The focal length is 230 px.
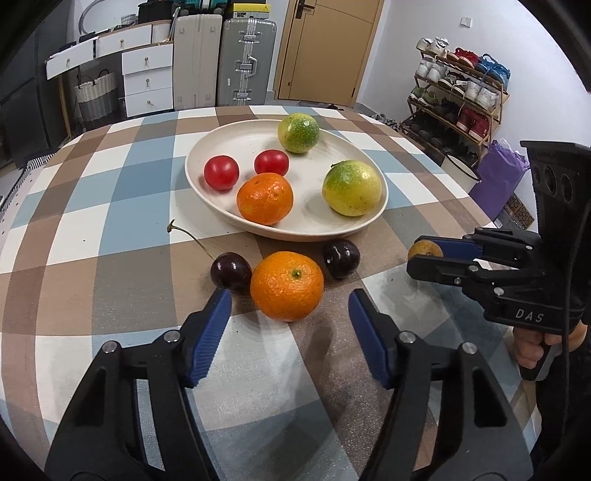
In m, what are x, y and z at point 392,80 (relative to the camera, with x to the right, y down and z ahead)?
(1.262, -1.857, 2.120)

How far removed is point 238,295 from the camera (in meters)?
0.186

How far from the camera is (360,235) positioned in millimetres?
261

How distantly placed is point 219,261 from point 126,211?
15.8 cm

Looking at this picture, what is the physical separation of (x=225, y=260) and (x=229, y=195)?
0.112 m

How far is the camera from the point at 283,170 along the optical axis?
0.923 feet

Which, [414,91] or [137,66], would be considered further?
[414,91]

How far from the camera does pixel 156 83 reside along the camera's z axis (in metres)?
1.389

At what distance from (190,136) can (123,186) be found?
16.7 cm

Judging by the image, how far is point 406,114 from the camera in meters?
2.089

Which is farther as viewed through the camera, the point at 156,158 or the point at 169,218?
the point at 156,158

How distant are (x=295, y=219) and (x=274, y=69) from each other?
2.684 meters

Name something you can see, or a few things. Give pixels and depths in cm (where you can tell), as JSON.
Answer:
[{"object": "cream plate", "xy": [236, 144], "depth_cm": 33.5}, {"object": "stemmed cherry", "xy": [231, 271], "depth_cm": 17.3}, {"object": "dark plum", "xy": [341, 258], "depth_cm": 20.3}, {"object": "shoe rack", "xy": [458, 96], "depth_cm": 124.8}, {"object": "brown longan", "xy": [425, 250]}]

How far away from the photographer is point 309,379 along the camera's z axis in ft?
0.485

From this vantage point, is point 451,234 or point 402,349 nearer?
point 402,349

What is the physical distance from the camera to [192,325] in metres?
0.082

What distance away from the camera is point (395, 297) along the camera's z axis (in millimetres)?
211

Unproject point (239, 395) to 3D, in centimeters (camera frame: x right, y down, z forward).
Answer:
(-3.6, 11.8, 13.1)
